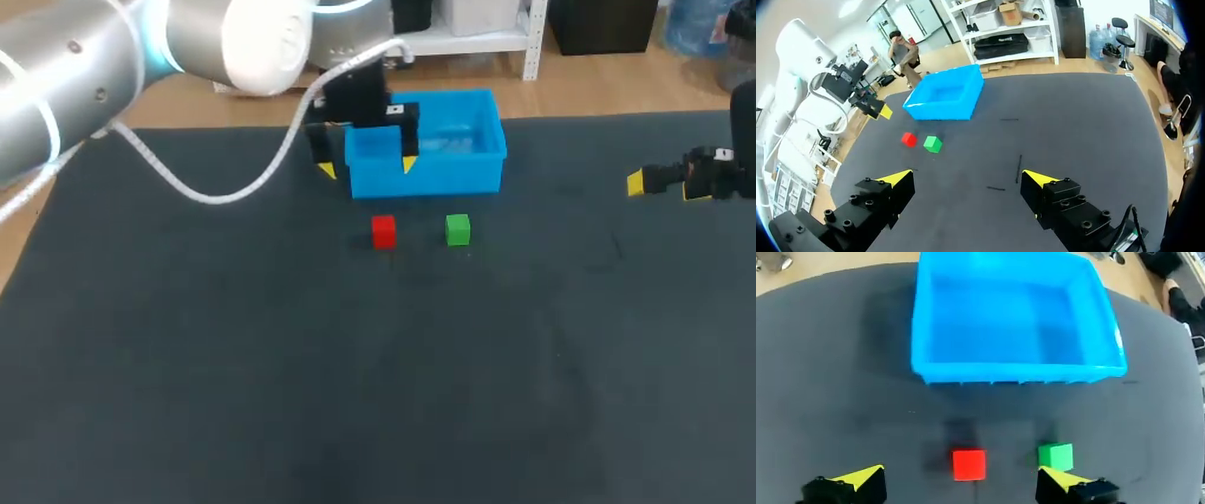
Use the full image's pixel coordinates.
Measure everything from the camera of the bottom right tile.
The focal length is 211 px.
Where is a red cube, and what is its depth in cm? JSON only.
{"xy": [970, 464], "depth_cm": 19.2}
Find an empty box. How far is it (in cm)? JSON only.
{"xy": [1016, 313], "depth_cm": 25.5}
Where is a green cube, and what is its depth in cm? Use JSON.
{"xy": [1056, 455], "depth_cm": 19.9}
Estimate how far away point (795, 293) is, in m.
0.239
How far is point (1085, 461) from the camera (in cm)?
22.9
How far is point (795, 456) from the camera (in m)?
0.197
